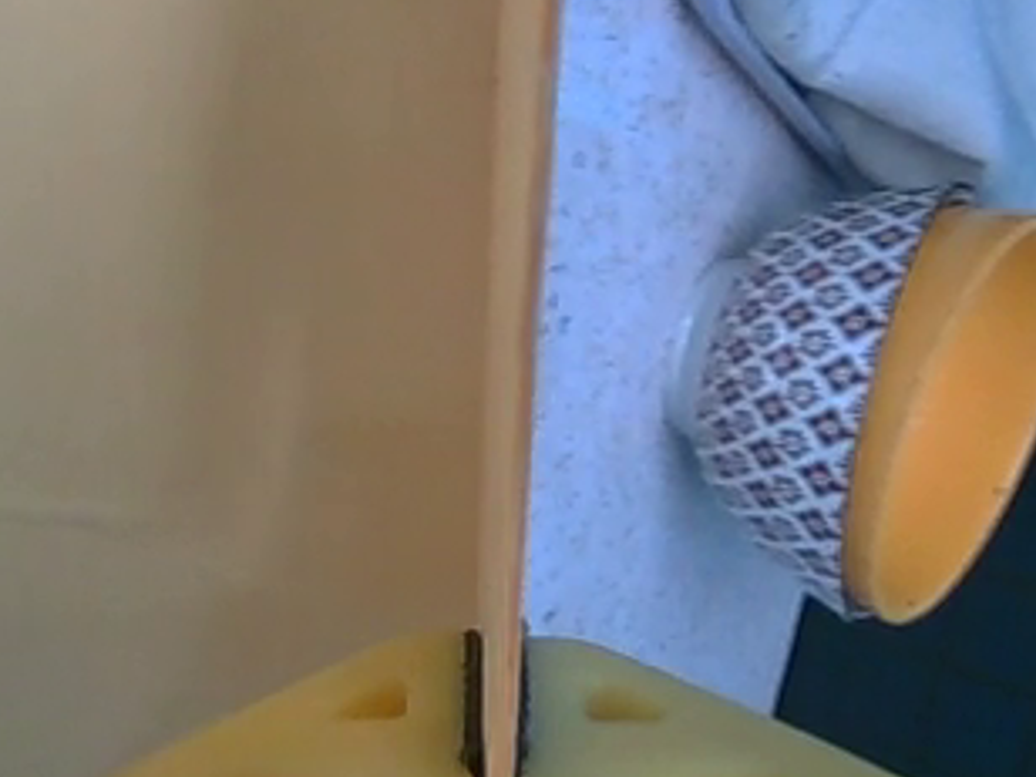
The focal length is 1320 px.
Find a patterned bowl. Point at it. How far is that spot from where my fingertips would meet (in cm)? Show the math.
Where the fingertips would meet: pixel (502, 711), depth ≈ 9.3 cm
Patterned bowl: pixel (869, 361), depth ≈ 30.1 cm
Ahead = object depth − fingertip depth = 30.1 − 9.3 = 20.8 cm
Right of the fingertips ≈ 8.7 cm
Down from the fingertips ≈ -0.3 cm
Total distance = √(ahead² + right² + down²) = √(20.8² + 8.7² + (-0.3)²) = 22.5 cm
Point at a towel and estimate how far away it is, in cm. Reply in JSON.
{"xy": [930, 48], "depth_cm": 35.2}
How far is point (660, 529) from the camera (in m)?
0.375
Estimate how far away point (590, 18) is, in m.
0.286
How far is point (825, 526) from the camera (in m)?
0.309
